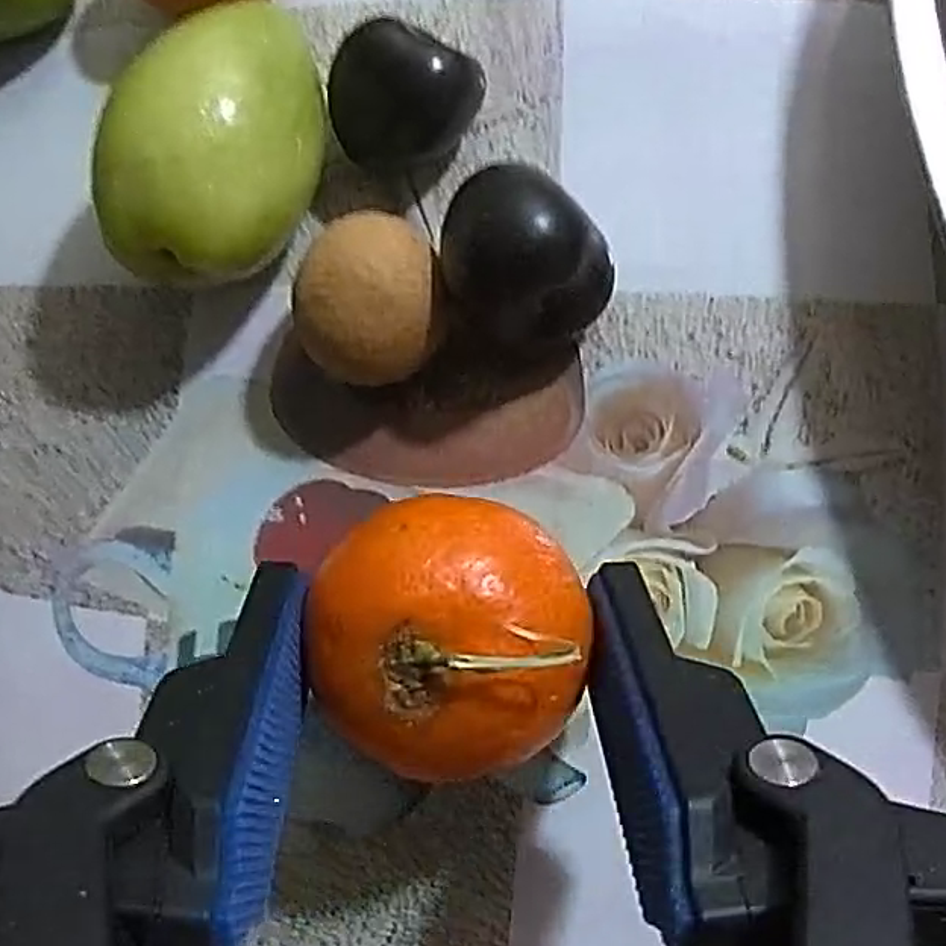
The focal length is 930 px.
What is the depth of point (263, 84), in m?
0.14
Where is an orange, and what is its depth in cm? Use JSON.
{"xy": [446, 611], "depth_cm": 10.4}
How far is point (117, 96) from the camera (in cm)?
14.3
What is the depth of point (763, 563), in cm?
13.8
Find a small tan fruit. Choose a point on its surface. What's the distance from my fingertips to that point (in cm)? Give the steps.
Where the fingertips would meet: at (446, 607), depth ≈ 12.9 cm
Small tan fruit: at (363, 297), depth ≈ 14.0 cm
Forward = object depth - fingertip depth = 14.0 - 12.9 = 1.1 cm
Right of the fingertips ≈ -1.2 cm
Down from the fingertips ≈ -4.5 cm
Distance = √(forward² + right² + down²) = √(1.1² + (-1.2)² + (-4.5)²) = 4.8 cm
